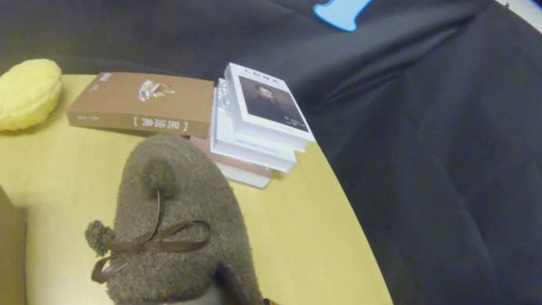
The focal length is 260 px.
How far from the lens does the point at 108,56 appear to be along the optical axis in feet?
2.117

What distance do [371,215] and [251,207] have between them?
0.763m

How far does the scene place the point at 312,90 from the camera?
0.980 metres

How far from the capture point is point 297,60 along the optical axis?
862 mm

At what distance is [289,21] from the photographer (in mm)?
737

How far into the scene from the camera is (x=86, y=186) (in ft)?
1.060

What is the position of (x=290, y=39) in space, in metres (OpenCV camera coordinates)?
(0.068, -0.448, 0.793)

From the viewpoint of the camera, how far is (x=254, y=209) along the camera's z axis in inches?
17.79

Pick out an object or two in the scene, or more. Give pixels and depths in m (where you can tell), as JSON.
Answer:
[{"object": "table", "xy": [304, 245], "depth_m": 0.441}, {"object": "brown book", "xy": [144, 103], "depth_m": 0.436}, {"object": "shoe", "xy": [175, 231]}, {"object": "yellow plush toy", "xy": [21, 95]}]

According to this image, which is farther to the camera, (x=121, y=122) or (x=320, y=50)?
(x=320, y=50)

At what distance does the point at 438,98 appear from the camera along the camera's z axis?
2.893 ft

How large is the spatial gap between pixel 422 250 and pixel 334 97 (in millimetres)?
798

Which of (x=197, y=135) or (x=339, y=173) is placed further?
(x=339, y=173)

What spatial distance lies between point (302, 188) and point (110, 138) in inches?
16.36

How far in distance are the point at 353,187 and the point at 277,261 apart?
817 millimetres

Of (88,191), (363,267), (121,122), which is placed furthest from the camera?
(363,267)

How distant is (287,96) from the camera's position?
0.653 m

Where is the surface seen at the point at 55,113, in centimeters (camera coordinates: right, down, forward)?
(-43.0, -12.9, 38.2)
